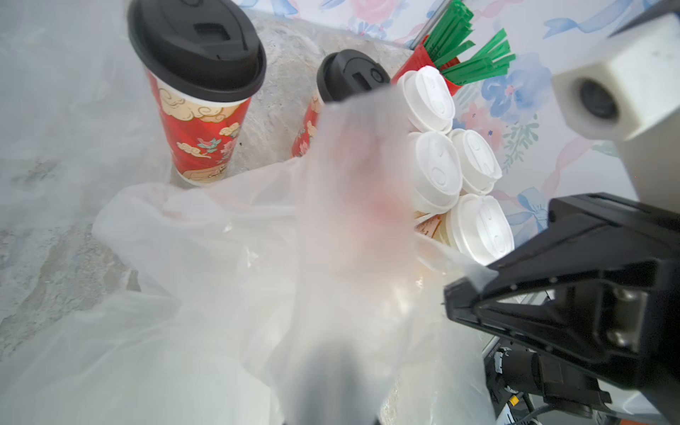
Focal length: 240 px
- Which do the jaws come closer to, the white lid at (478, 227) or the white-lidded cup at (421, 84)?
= white lid
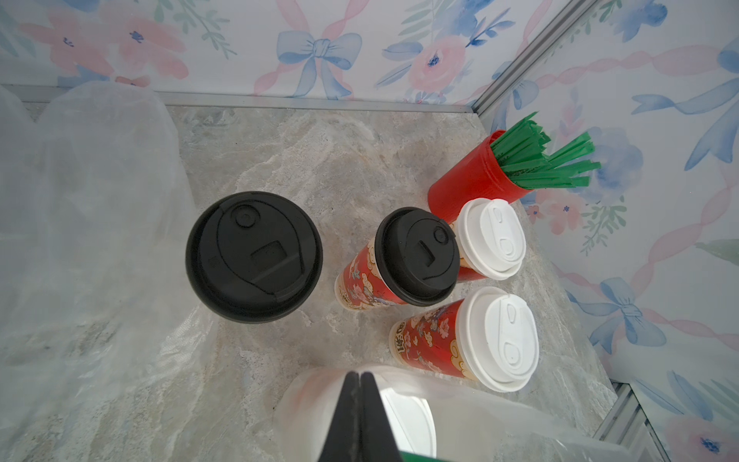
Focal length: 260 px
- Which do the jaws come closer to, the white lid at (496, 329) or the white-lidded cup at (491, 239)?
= white lid
